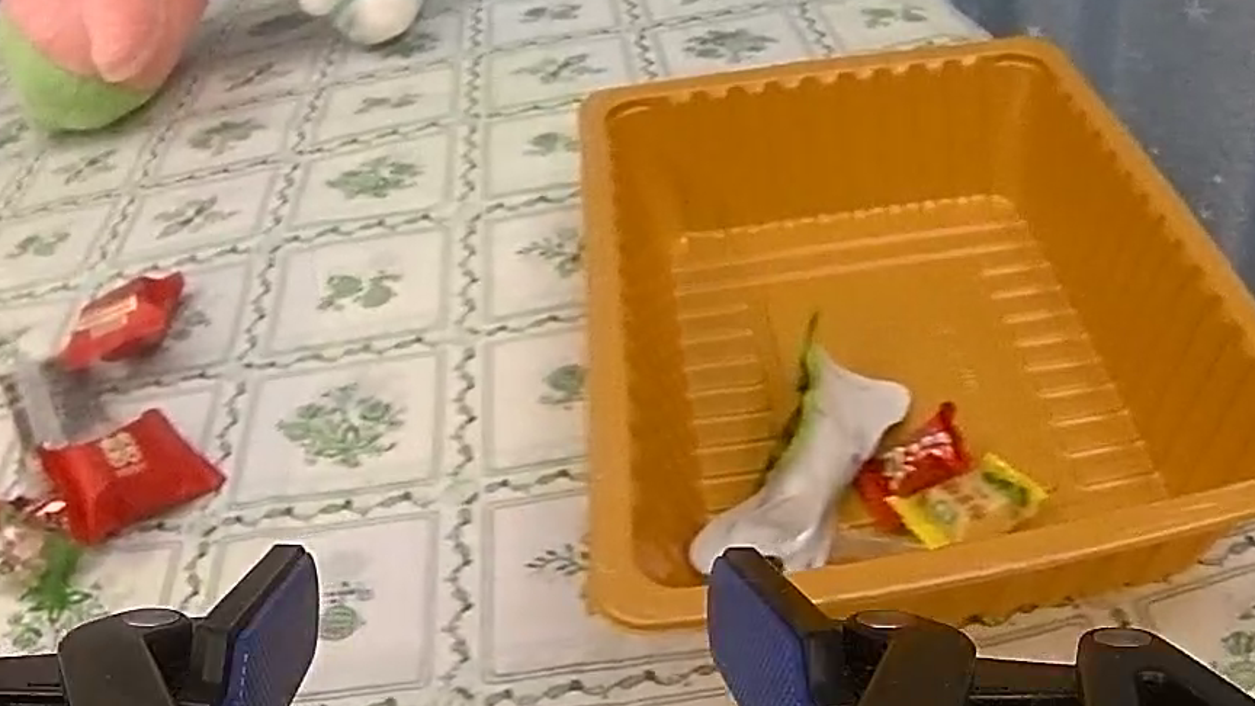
Q1. Give your best guess for how wide the red candy packet at (132, 474) is. In m, please. Return JSON.
A1. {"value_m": 0.036}

Q2. Estimate the camera's range to the red candy packet at (132, 474). In m, please. Return JSON.
A2. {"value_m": 0.393}

Q3. depth of the yellow-edged snack at (988, 500)
In m, please. Return JSON.
A3. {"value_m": 0.314}

Q4. Not the pixel distance, the real one: how far is the red candy packet at (132, 474) from the orange plastic bin at (971, 225)? In m, please. Return JSON.
A4. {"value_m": 0.361}

